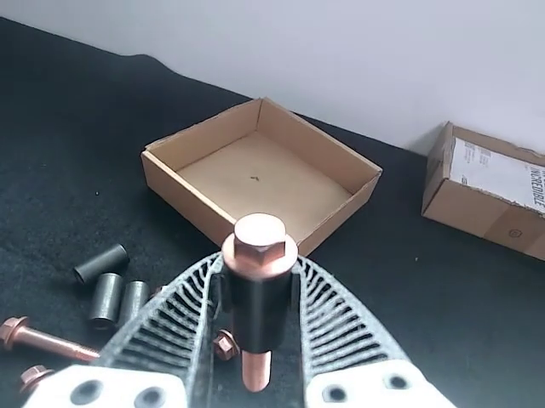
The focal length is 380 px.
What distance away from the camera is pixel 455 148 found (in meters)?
0.427

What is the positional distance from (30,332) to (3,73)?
365 millimetres

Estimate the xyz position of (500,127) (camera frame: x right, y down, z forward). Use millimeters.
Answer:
(247, -87, 439)

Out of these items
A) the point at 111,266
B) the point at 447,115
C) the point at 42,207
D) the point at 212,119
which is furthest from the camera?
the point at 447,115

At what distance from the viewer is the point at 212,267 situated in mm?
118

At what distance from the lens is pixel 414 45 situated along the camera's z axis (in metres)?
0.413

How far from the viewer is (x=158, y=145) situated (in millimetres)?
344

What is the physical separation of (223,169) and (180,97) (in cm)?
14.9

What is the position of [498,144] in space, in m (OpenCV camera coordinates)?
(0.247, -0.068, 0.442)

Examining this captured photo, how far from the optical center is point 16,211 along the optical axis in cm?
31.2

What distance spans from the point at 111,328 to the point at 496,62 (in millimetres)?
430

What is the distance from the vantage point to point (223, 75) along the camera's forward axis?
1.663 ft

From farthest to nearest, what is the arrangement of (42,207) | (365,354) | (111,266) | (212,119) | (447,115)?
(447,115)
(212,119)
(42,207)
(111,266)
(365,354)

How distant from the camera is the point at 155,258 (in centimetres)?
30.2

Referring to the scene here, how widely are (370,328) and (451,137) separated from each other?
38.4 cm

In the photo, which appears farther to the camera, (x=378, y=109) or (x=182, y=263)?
(x=378, y=109)

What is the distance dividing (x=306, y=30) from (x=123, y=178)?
25.9 cm

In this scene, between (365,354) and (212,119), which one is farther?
(212,119)

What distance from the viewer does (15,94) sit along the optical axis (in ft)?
1.396

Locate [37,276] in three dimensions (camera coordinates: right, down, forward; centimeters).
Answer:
(-17.5, 5.2, 27.5)

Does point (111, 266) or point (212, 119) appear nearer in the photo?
point (111, 266)

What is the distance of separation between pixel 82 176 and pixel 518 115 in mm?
454

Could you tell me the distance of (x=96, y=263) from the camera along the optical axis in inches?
10.68
